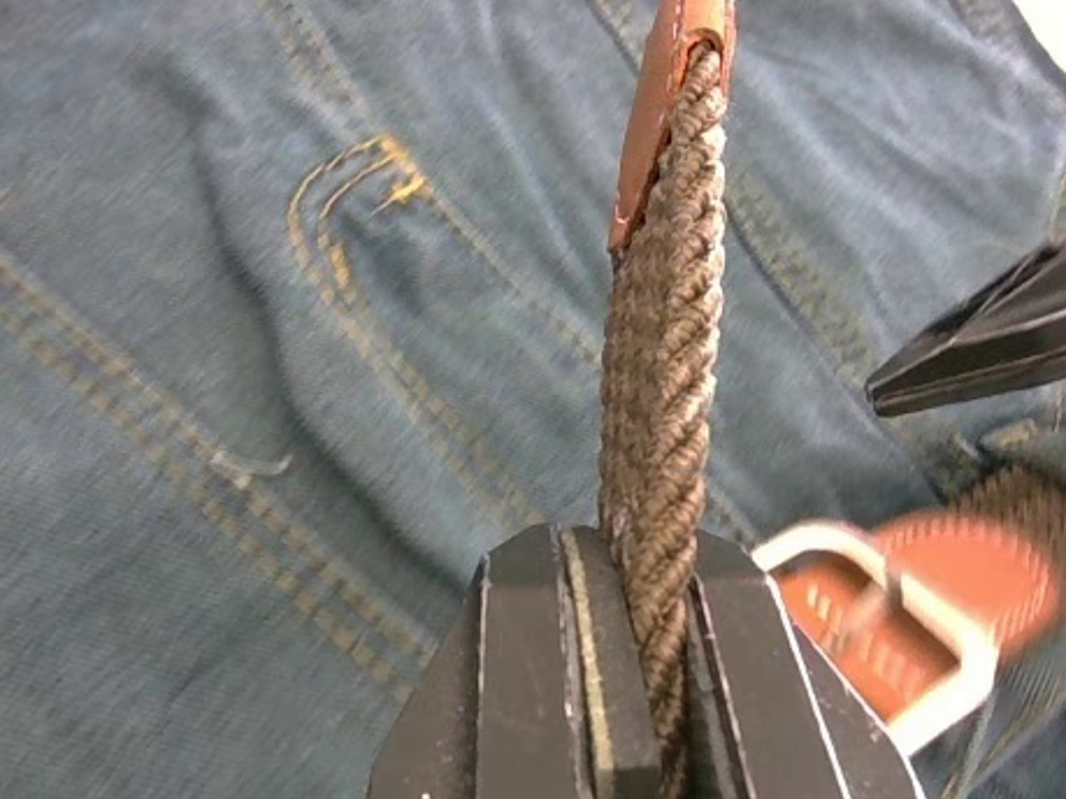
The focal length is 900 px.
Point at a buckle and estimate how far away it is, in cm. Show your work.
Pixel: (913, 651)
Edge pixels: (809, 522), (967, 711)
Size in pixels = sqrt((967 - 809)**2 + (711 - 522)**2) = 246 px
True size ~ 4.4 cm
Depth = focal length * true size / size in pixels = 900 * 4.4 / 246 = 16.1 cm
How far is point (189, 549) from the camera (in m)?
0.15
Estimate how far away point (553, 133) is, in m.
0.22
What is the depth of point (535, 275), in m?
0.20
